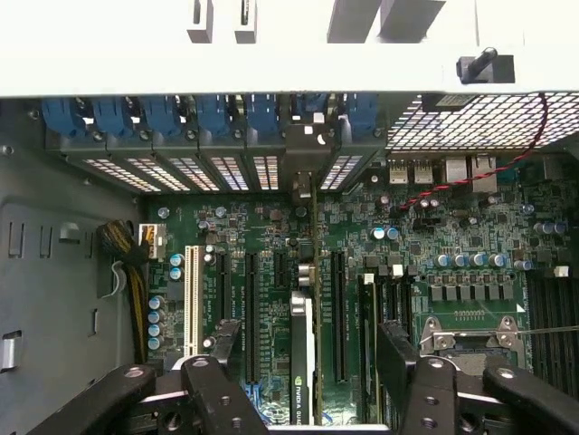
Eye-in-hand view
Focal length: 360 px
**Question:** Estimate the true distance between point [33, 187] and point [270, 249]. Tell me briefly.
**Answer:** My estimate is 15.1 cm.

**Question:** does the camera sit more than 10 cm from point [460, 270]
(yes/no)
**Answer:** Yes.

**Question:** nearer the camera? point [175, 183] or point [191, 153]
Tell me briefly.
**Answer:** Point [191, 153] is the nearer one.

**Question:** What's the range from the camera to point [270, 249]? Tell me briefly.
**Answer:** Its depth is about 26.0 cm.

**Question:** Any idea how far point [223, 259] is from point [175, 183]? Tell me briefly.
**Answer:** They're about 6.3 cm apart.

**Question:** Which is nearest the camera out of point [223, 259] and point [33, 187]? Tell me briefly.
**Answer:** Pretty sure it's point [33, 187].

